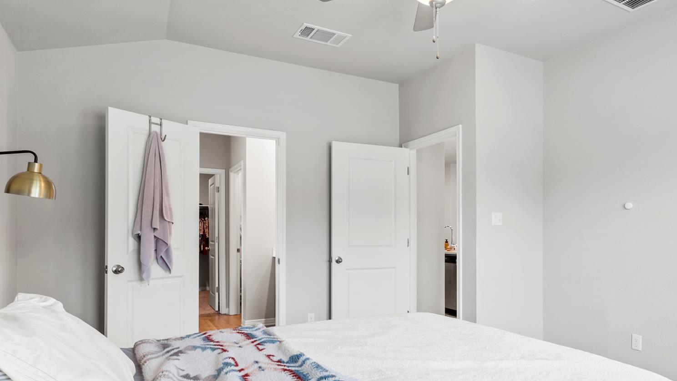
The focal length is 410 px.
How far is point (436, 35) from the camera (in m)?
2.115
